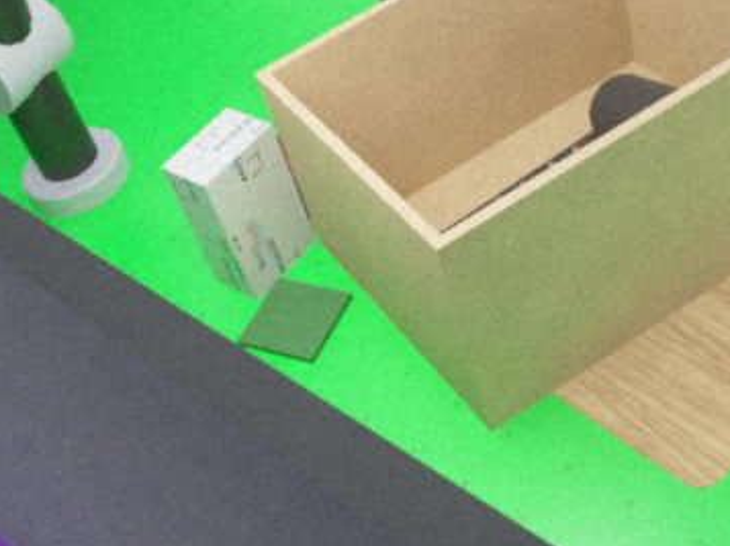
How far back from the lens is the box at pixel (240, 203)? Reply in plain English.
Maybe 43.2 inches.

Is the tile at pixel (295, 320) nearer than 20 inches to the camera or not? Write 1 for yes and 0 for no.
0

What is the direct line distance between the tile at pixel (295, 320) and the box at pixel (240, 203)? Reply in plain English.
The distance is about 4.9 inches.

